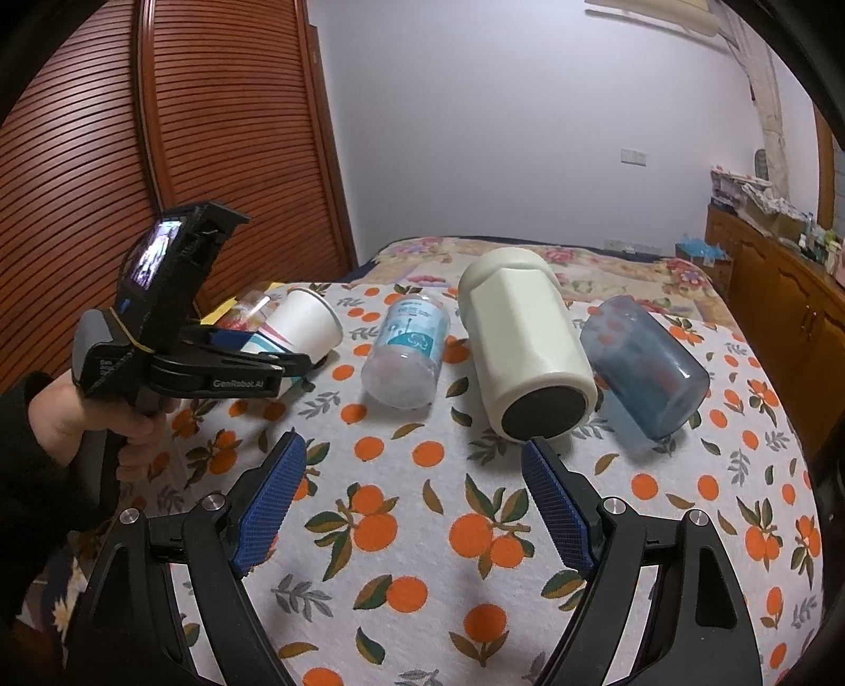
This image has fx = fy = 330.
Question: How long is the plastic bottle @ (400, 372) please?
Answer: 92 millimetres.

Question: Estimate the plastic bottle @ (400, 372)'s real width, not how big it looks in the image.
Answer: 49 millimetres.

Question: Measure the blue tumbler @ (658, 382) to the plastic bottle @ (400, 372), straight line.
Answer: 174 millimetres.

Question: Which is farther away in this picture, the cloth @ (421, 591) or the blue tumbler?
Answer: The blue tumbler.

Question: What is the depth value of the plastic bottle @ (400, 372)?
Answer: 220 millimetres.

